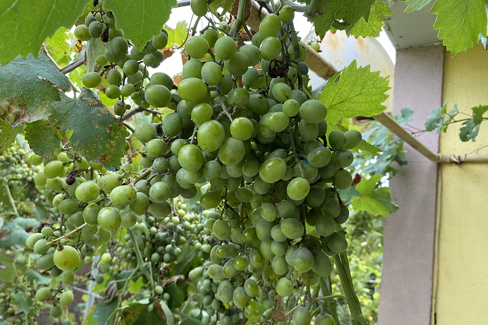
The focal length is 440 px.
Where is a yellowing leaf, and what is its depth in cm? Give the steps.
Position in the image: (355, 93)
Opposite edges: (323, 104), (387, 82)
Apparent size = √((387 - 323)² + (104 - 82)²) = 68 px
True size ≈ 5.5 cm
Distance = focal length × true size / apparent size = 440 × 5.5 / 68 = 35.6 cm
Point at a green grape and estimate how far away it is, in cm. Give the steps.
Position in the image: (313, 111)
Opposite edges: (299, 108), (326, 114)
Apparent size = √((326 - 299)² + (114 - 108)²) = 28 px
True size ≈ 1.6 cm
Distance = focal length × true size / apparent size = 440 × 1.6 / 28 = 25.1 cm
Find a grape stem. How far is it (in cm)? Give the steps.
Position in the image: (66, 235)
Opposite edges: (44, 246), (87, 223)
Apparent size = √((87 - 44)² + (246 - 223)²) = 49 px
True size ≈ 3.2 cm
Distance = focal length × true size / apparent size = 440 × 3.2 / 49 = 28.7 cm
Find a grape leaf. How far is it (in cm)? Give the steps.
Position in the image: (85, 128)
Opposite edges: (29, 123), (125, 137)
Apparent size = √((125 - 29)² + (137 - 123)²) = 97 px
True size ≈ 7.6 cm
Distance = focal length × true size / apparent size = 440 × 7.6 / 97 = 34.5 cm
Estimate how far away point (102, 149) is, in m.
0.341
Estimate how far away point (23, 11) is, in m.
0.217
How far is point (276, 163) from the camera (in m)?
0.253
